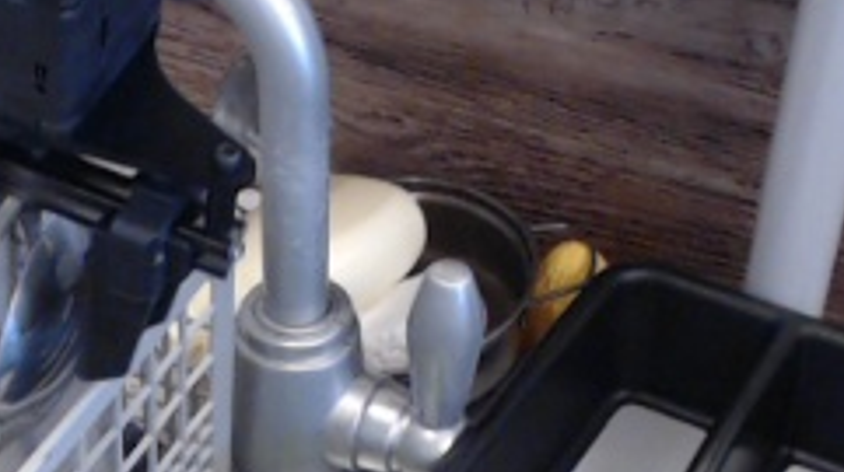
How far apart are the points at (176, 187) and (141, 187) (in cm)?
0.7
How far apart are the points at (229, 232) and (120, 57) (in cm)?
4.3
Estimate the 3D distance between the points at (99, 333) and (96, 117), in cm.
5.1
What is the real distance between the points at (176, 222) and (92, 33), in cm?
4.5
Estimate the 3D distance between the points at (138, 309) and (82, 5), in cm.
7.1
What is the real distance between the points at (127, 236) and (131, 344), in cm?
3.3
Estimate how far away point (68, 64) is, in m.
0.423
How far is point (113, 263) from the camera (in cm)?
45.2
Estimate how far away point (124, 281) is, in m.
0.455
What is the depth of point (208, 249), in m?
0.451
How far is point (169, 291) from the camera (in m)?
0.486
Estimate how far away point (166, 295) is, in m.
0.488
